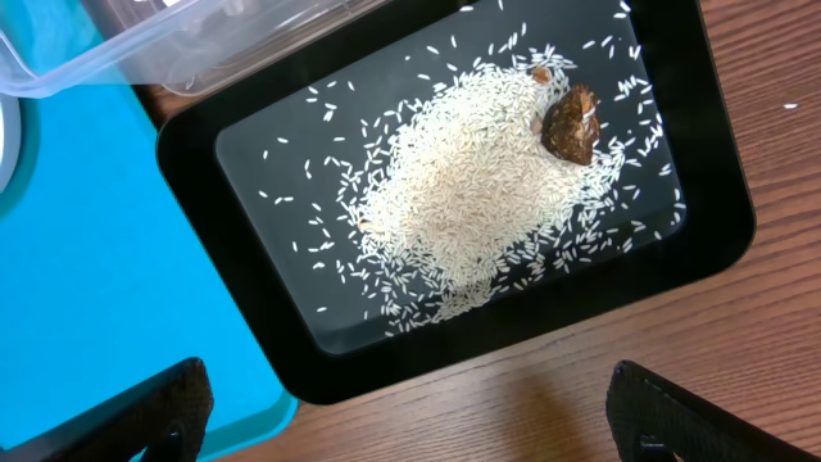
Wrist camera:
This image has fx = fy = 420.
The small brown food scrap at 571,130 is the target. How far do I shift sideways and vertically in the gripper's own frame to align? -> 8.1 cm to the right and 3.0 cm up
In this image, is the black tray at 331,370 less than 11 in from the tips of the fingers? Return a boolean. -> true
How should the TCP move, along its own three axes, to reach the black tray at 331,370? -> 5.1 cm to the left, 12.9 cm down and 14.1 cm forward
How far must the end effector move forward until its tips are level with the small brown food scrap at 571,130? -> approx. 13.8 cm
